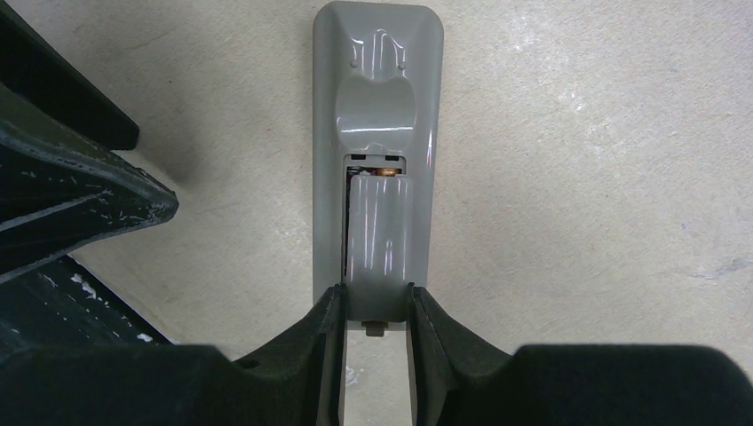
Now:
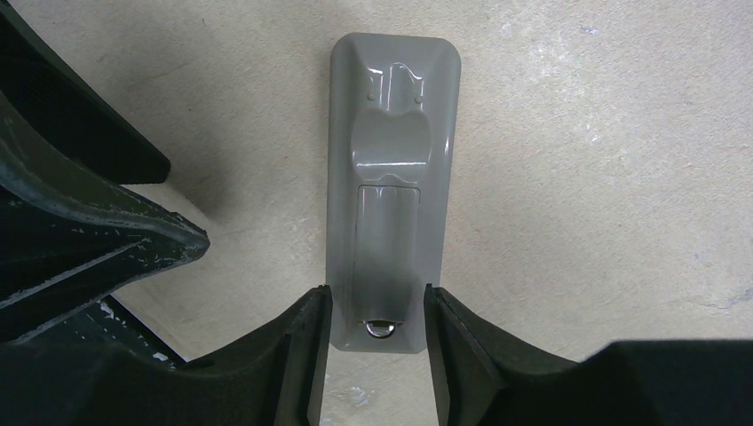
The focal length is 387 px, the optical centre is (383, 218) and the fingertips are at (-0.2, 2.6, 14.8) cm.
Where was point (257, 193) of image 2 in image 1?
[240, 166]
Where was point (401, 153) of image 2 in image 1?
[386, 119]
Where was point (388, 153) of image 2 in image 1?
[373, 119]
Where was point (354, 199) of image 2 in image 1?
[340, 169]
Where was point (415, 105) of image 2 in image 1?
[398, 72]
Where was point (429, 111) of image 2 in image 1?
[412, 78]
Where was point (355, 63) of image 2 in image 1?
[338, 30]
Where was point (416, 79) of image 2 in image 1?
[398, 47]
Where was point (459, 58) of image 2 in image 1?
[442, 25]
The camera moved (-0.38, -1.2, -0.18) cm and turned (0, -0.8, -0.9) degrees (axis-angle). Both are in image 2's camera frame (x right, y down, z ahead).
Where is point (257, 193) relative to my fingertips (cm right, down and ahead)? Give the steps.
Match in image 1: (240, 166)
Lens distortion: small
Without the rotation = (240, 166) rotated by (0, 0.8, 0.9) degrees = (247, 164)
Shift in y = 164 - 193 = -29 px
Pixels from centre = 164 - 218 = -54 px
Depth = (focal length * move down - pixels from centre * move ahead) / shift = (387 * (-1.2) - (-54) * (-0.18)) / (-29) = (-464.4 - 9.72) / (-29) = -474.12 / (-29) = 16.3 cm
Right of the camera = (x - centre x) * depth / focal length = (257 - 383) * 16.3 / 387 = -5.3 cm
Down from the camera = (y - centre y) * depth / focal length = (193 - 218) * 16.3 / 387 = -1.1 cm
From the fingertips = (right, down, depth) - fingertips = (-5.3, -1.1, 16.3) - (-0.2, 2.6, 14.8) = (-5.1, -3.7, 1.5) cm
Would the fingertips close on that exact spot? no
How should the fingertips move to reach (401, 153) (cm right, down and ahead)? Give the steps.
Match in image 1: (386, 119)
Lens distortion: small
Without the rotation = (386, 119) rotated by (0, 0.8, 0.9) degrees = (393, 119)
Shift in y = 119 - 153 = -34 px
Pixels from centre = 119 - 218 = -99 px
Depth = (focal length * move down - pixels from centre * move ahead) / shift = (387 * (-1.2) - (-99) * (-0.18)) / (-34) = (-464.4 - 17.82) / (-34) = -482.22 / (-34) = 14.2 cm
Right of the camera = (x - centre x) * depth / focal length = (401 - 383) * 14.2 / 387 = 0.7 cm
Down from the camera = (y - centre y) * depth / focal length = (153 - 218) * 14.2 / 387 = -2.4 cm
From the fingertips = (right, down, depth) - fingertips = (0.7, -2.4, 14.2) - (-0.2, 2.6, 14.8) = (0.9, -5.0, -0.6) cm
Would the fingertips close on that exact spot? no
